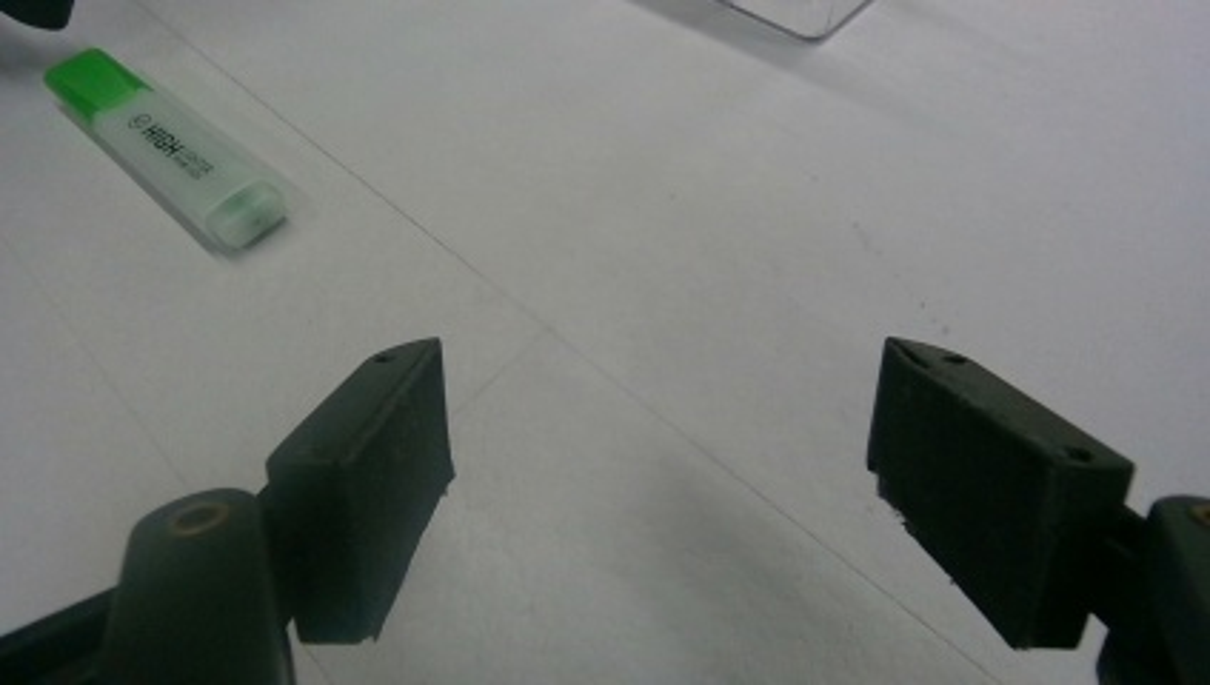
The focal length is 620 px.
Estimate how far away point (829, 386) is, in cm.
16.5
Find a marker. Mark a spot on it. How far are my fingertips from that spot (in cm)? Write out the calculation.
Where the fingertips would meet: pixel (653, 378), depth ≈ 11.2 cm
Marker: pixel (204, 175), depth ≈ 18.9 cm
Forward = object depth - fingertip depth = 18.9 - 11.2 = 7.7 cm
Right of the fingertips ≈ -13.2 cm
Down from the fingertips ≈ -5.8 cm
Total distance = √(forward² + right² + down²) = √(7.7² + (-13.2)² + (-5.8)²) = 16.3 cm
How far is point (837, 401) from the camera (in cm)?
16.2
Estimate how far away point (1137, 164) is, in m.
0.203
